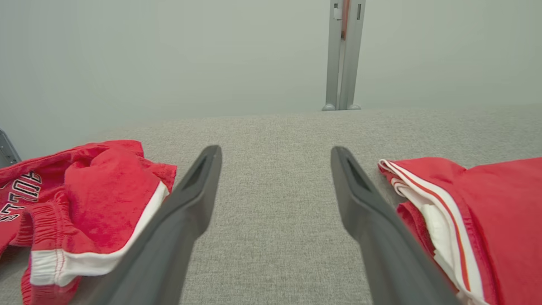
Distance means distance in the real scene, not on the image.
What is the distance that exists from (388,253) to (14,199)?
32.1 centimetres

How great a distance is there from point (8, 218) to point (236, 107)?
59.1 cm

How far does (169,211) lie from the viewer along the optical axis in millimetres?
75

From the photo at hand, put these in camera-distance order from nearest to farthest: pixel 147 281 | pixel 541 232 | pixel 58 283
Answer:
pixel 147 281
pixel 58 283
pixel 541 232

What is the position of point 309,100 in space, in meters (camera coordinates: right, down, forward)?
(0.109, -0.148, 0.777)

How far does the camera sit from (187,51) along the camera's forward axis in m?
0.691

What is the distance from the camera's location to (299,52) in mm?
701

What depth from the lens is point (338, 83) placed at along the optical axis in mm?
750

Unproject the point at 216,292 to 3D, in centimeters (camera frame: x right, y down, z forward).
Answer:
(-4.0, 10.3, 20.3)

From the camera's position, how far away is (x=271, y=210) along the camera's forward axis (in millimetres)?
262

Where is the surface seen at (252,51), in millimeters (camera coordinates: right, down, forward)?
(-49, -261, 695)

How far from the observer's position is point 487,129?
1.220 feet

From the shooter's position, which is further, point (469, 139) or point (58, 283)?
point (469, 139)

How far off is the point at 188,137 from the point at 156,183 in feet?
0.600

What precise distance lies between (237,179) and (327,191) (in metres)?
0.098

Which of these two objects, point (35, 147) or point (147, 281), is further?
point (35, 147)

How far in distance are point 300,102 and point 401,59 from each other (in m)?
0.284

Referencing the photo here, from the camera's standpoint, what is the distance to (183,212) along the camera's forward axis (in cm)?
7.6

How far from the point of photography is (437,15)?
640 mm

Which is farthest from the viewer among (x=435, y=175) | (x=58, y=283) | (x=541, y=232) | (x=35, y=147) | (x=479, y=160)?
(x=35, y=147)

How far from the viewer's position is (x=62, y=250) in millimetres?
171

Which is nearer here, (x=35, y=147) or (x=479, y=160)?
(x=479, y=160)

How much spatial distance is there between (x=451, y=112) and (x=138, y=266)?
50.1cm
